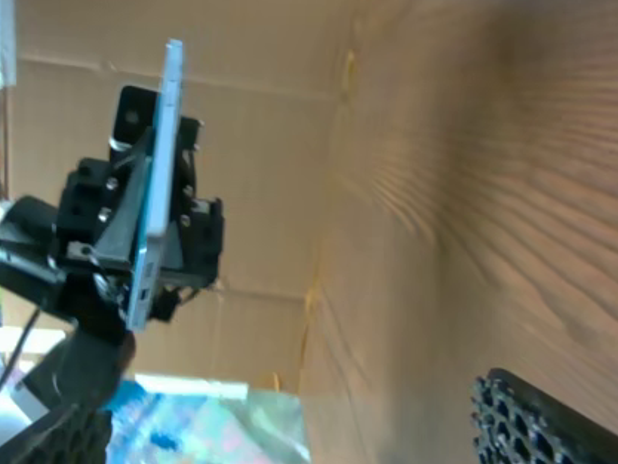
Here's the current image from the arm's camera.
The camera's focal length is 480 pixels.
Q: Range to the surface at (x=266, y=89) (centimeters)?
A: Around 84.5 cm.
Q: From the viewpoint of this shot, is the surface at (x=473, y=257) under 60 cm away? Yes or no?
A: yes
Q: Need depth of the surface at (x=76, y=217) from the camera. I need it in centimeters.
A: It's roughly 28.0 cm from the lens.
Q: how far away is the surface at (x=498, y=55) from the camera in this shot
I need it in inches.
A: The camera is 13.7 in from the surface at (x=498, y=55).
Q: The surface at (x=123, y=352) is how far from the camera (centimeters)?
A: Close to 35.3 cm.
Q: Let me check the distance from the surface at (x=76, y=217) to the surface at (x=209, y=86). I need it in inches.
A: My estimate is 23.8 in.
